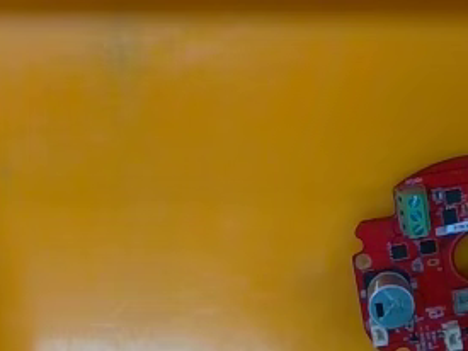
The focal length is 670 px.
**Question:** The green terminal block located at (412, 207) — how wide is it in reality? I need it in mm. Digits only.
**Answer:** 11

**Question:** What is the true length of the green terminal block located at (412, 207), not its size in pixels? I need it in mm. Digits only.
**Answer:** 18

